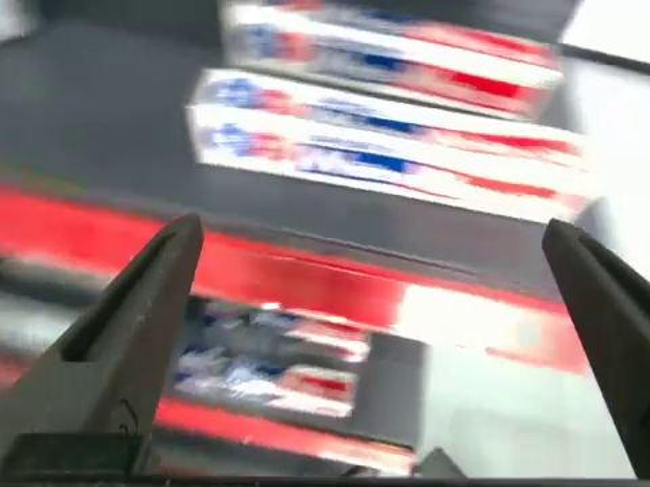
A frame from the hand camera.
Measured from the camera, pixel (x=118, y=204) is 246 mm away.
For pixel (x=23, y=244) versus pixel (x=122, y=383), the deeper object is pixel (x=23, y=244).
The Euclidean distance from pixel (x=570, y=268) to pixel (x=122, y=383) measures 104 mm.
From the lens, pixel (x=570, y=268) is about 109 mm away.
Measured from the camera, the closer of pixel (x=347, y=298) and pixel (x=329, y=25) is pixel (x=347, y=298).
